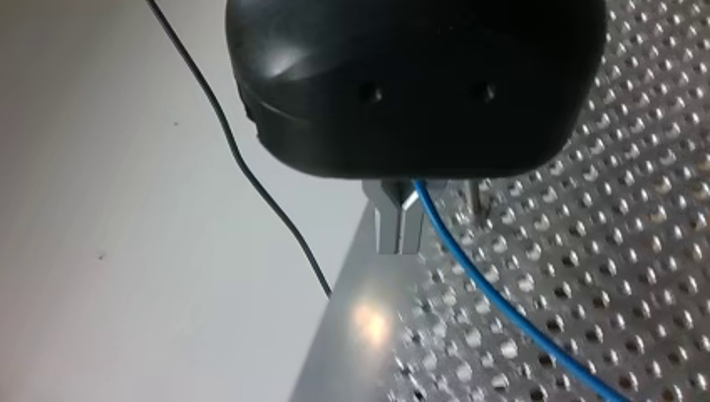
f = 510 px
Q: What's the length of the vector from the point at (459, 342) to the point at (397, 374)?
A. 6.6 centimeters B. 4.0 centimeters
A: B
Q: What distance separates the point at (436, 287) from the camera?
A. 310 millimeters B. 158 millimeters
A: A
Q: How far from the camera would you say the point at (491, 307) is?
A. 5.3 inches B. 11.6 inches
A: B
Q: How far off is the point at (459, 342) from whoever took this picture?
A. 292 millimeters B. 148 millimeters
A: A
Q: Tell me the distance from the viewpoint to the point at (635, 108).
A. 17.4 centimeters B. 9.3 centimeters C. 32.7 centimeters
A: C
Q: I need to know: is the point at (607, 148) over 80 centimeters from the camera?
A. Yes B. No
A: B
